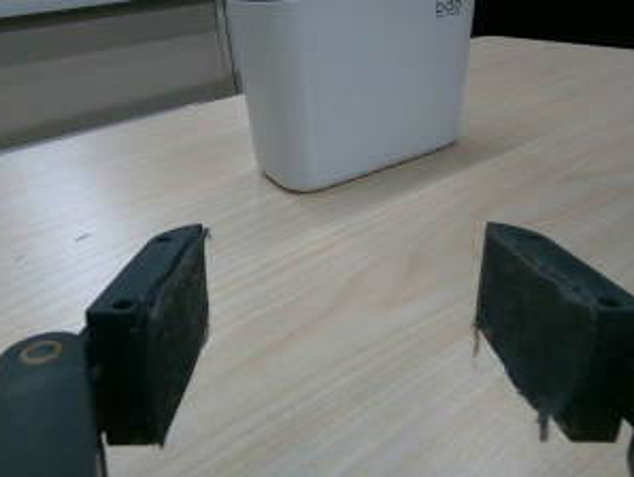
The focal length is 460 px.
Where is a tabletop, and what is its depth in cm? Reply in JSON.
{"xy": [337, 318], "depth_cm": 19.0}
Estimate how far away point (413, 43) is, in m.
0.267
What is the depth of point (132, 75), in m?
1.420
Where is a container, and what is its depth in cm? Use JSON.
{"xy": [352, 71], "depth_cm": 25.4}
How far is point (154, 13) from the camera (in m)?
1.375
